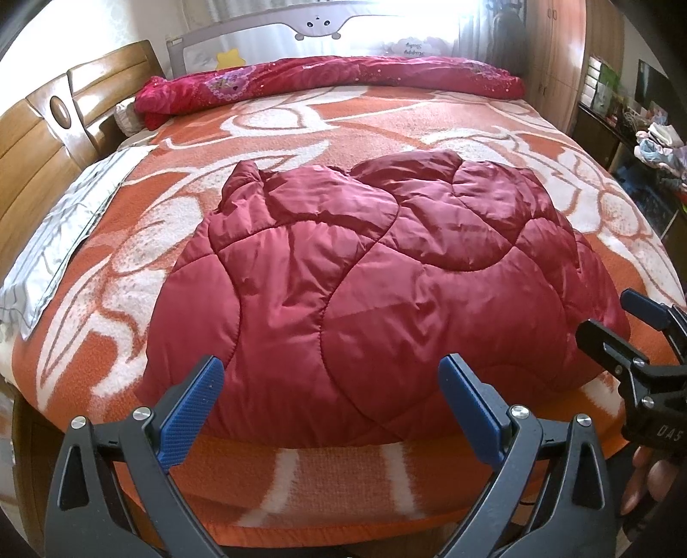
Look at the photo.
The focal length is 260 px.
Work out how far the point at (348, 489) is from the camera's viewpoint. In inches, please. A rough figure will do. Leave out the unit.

7

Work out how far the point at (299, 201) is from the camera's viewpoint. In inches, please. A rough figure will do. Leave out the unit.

10

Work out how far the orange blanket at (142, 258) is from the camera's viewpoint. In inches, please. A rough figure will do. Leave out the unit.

14

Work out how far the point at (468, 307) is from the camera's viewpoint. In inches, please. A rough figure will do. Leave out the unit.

6

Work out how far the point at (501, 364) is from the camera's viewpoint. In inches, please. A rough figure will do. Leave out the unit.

6

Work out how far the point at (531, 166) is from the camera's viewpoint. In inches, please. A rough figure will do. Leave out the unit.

17

